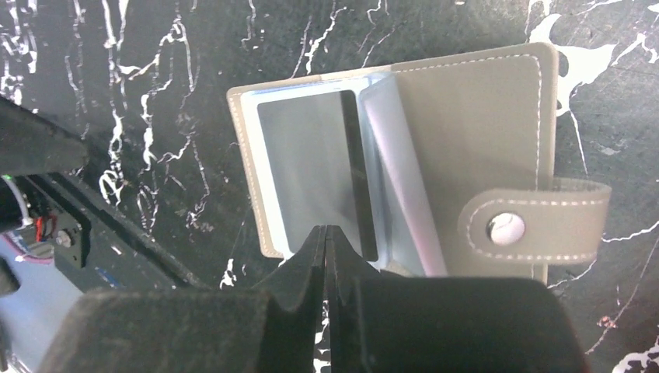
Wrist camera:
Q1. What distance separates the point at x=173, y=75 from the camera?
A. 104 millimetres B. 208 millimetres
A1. B. 208 millimetres

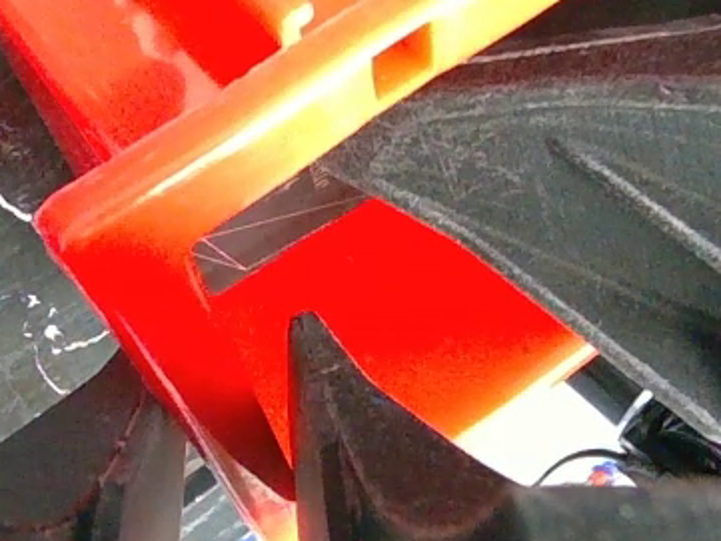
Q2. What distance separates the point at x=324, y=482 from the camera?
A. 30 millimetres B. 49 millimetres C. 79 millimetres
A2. C. 79 millimetres

